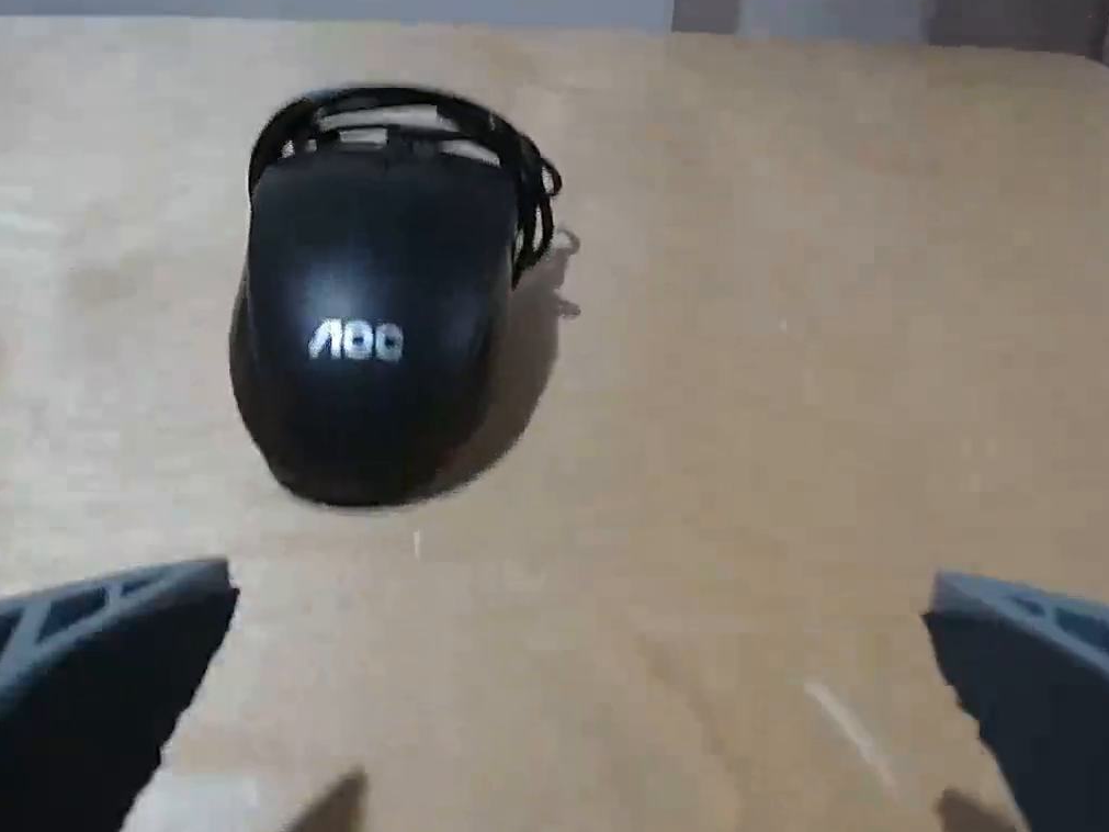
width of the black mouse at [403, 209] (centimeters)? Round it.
5 cm
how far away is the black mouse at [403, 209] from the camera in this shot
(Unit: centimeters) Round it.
22 cm
